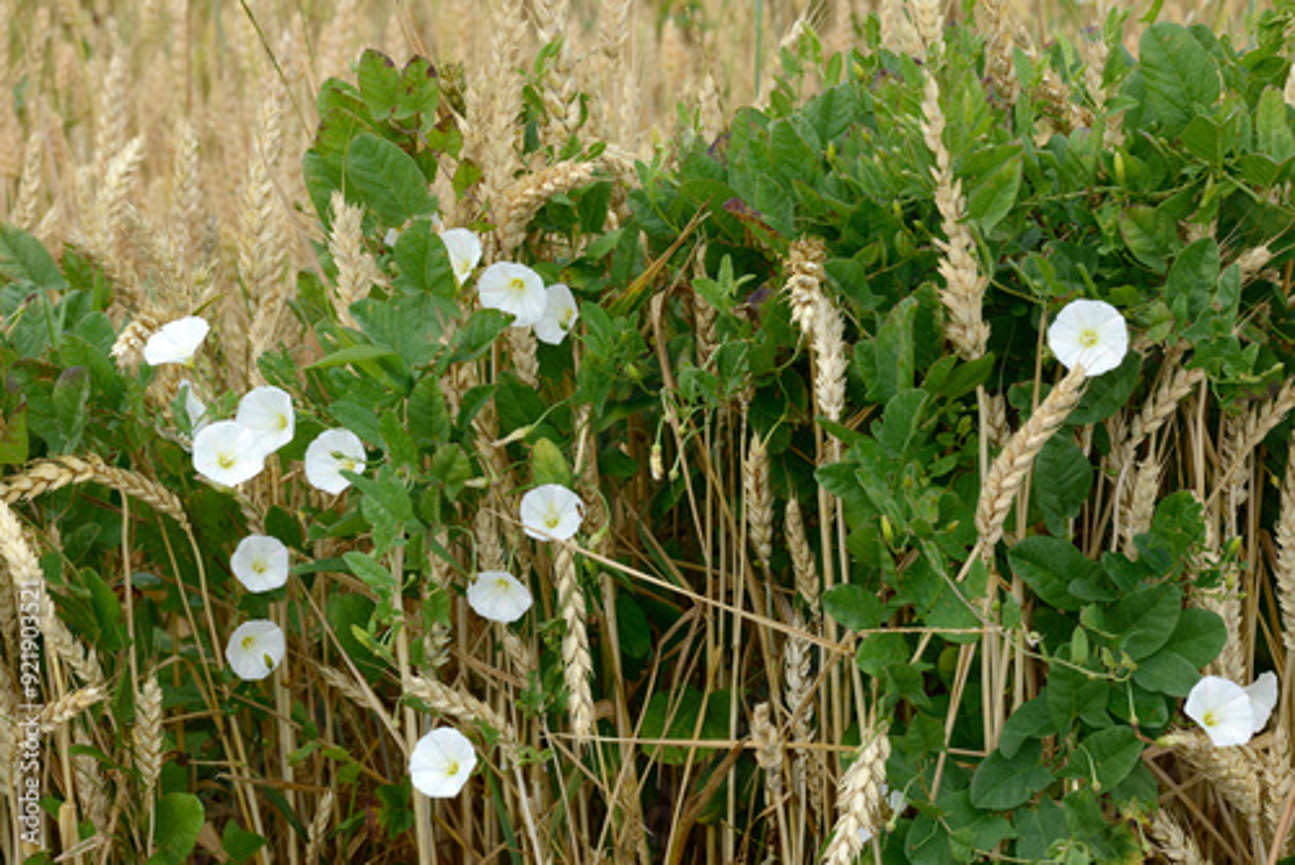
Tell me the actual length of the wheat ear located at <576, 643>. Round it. I make the wheat ear located at <576, 643> about 7 centimetres.
